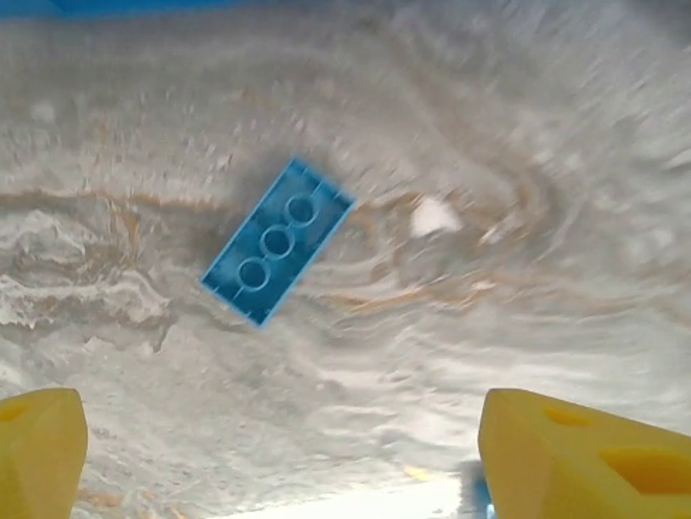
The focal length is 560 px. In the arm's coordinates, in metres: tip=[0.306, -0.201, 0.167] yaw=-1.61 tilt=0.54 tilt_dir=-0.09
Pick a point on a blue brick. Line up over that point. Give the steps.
Blue brick: at (303, 209)
Spot straight below the gripper: (273, 321)
Gap right in the image ≈ 0.012 m
Gap up in the image ≈ 0.048 m
Image right, in the arm's axes = (cos(yaw), sin(yaw)) = (cos(-1.61), sin(-1.61)) = (-0.039, -0.999)
Image up, in the arm's axes = (-sin(yaw), cos(yaw)) = (0.999, -0.039)
Move = gap right × image right + gap up × image up = 0.012 × (-0.039, -0.999) + 0.048 × (0.999, -0.039) = (0.047, -0.014) m
Goal = tip + move = (0.306, -0.201) + (0.047, -0.014) = (0.353, -0.215) m
Length of the move = √(0.047² + (-0.014)²) = 0.049 m
Lined up already (within 0.02 m)? 0.049 ≥ 0.02, so no
